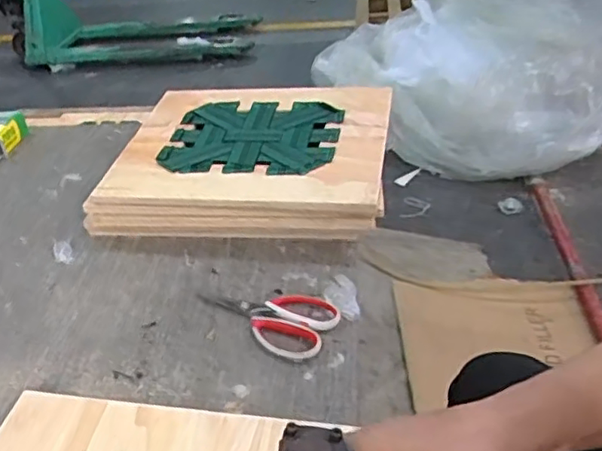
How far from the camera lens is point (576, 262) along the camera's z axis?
164.5 cm

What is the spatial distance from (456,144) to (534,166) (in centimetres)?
23.4

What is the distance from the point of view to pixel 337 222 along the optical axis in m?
0.845

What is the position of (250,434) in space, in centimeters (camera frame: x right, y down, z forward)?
(-5.2, 20.5, 59.0)

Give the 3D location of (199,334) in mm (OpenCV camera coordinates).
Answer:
(-127, 134, 726)

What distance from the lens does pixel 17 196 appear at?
39.91 inches

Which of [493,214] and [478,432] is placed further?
[493,214]

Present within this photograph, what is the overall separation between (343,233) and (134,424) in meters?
0.398

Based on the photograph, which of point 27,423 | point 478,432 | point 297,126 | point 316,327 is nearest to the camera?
point 478,432

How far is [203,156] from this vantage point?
939 millimetres

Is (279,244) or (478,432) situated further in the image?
(279,244)

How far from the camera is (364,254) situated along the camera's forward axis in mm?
1680

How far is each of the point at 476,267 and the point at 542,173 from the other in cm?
50.5

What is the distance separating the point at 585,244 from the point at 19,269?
144.7 centimetres

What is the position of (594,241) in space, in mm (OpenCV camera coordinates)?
(772, 42, 1716)

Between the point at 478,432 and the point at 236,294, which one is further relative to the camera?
the point at 236,294

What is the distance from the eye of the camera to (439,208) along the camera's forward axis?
1880 mm

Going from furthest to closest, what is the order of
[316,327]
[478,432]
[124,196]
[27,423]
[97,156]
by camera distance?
1. [97,156]
2. [124,196]
3. [316,327]
4. [27,423]
5. [478,432]

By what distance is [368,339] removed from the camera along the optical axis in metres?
1.435

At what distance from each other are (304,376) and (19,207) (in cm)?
61.5

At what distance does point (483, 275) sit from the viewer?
1570mm

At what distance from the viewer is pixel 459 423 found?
0.409m

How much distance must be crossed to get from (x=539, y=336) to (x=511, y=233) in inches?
16.40
